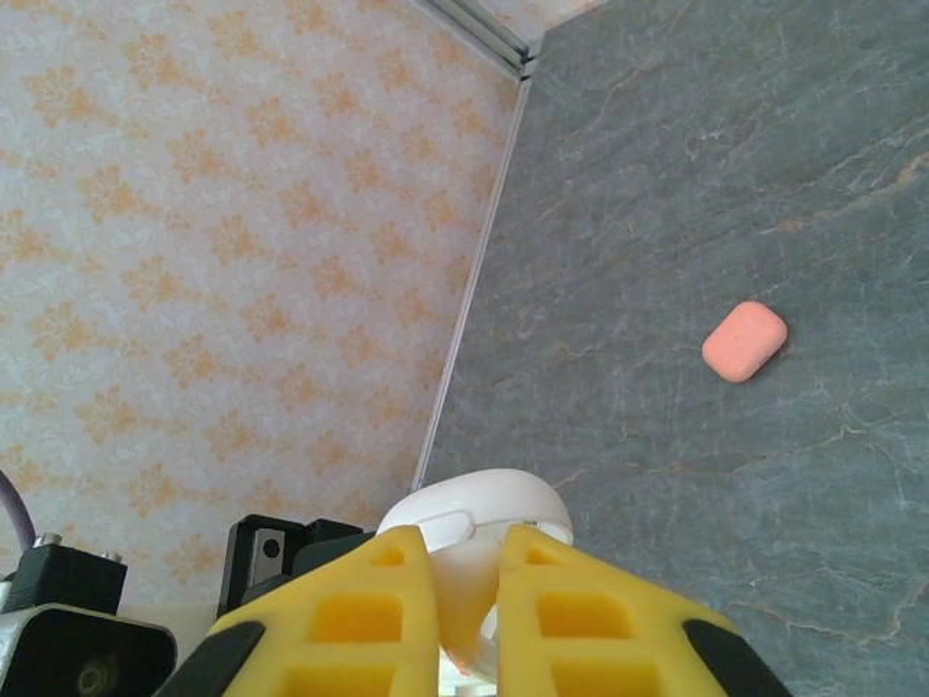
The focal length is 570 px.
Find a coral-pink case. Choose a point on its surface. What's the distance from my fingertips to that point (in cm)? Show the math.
Where the fingertips would meet: at (472, 557), depth ≈ 9.3 cm
Coral-pink case: at (743, 341), depth ≈ 42.0 cm
Forward = object depth - fingertip depth = 42.0 - 9.3 = 32.7 cm
Right of the fingertips ≈ 20.3 cm
Down from the fingertips ≈ -3.7 cm
Straight-line distance = √(forward² + right² + down²) = √(32.7² + 20.3² + (-3.7)²) = 38.7 cm
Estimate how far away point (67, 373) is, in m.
0.553
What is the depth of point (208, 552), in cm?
64.9
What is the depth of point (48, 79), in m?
0.525
